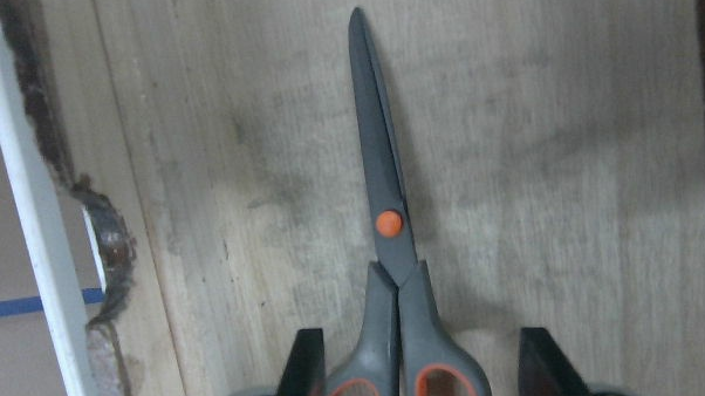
**pointing at the drawer seen at 584,148: required horizontal and vertical move
Answer in cm.**
right by 6.4, then up by 5.4

**Give the depth of the scissors seen at 388,224 relative to the camera. Answer in cm. Digits only.**
20.8

**Distance from the jaw tips to the drawer seen at 584,148 along the approach axis? Answer in cm. Digits only.**
6.5

**Alignment to the scissors seen at 388,224, two components please: lateral and vertical. Answer in cm.**
left by 1.1, then up by 2.5

